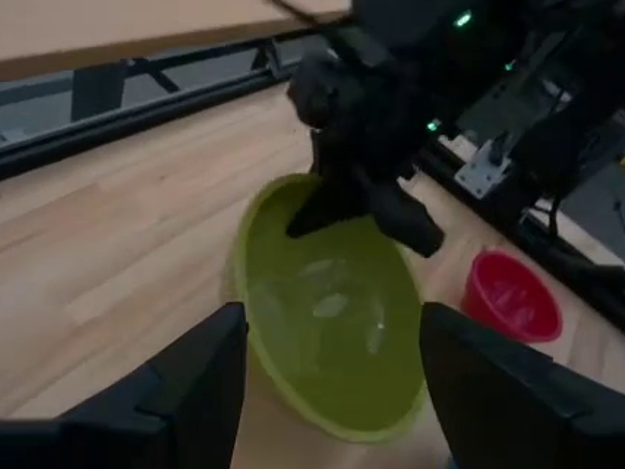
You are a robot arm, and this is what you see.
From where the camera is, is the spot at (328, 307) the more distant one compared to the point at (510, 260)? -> No
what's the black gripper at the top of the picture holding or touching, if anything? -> it looks like it's gripping the far rim of a green bowl.
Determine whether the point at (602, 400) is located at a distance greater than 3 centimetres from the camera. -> Yes
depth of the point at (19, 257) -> 36.9 centimetres
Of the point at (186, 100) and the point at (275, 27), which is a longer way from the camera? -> The point at (275, 27)
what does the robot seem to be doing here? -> lifting or tilting a bowl
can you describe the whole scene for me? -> a green bowl sits tilted over a light wooden table, with a black robot gripper at its far rim and the camera's own two dark fingers in the foreground. a pinkish-red cup or small bowl is off to the right. black rails and some hardware run along the table edges, and the picture is a bit dim and blurry.
